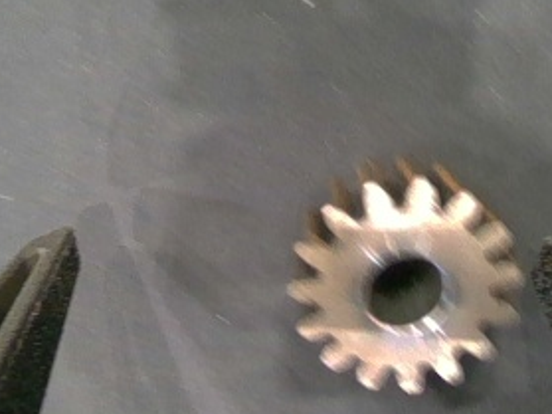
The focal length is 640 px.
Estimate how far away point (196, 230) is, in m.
0.146
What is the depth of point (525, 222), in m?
0.139
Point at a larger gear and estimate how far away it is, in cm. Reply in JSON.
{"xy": [408, 290], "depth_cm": 12.3}
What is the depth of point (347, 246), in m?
0.117
